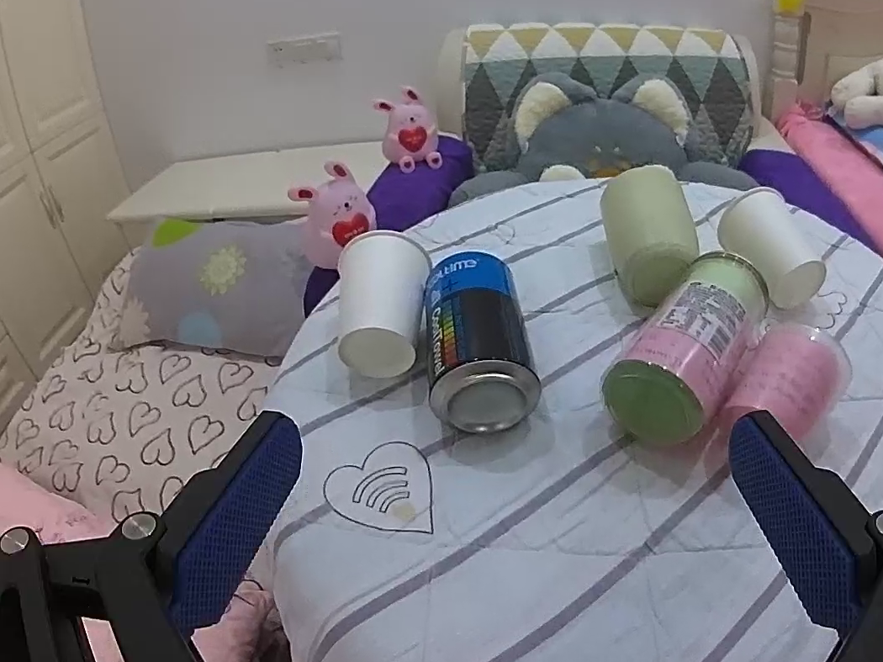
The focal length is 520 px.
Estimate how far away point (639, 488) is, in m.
0.26
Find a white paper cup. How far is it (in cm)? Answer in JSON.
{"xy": [378, 302], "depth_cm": 33.0}
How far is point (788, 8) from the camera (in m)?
1.02
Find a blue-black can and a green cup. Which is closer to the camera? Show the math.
Blue-black can: pixel (478, 344), depth ~ 28.6 cm
Green cup: pixel (650, 230), depth ~ 38.1 cm
Depths: 28.6 < 38.1
Closer to the camera: blue-black can
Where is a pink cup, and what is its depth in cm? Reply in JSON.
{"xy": [793, 369], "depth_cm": 25.5}
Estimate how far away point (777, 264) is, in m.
0.36
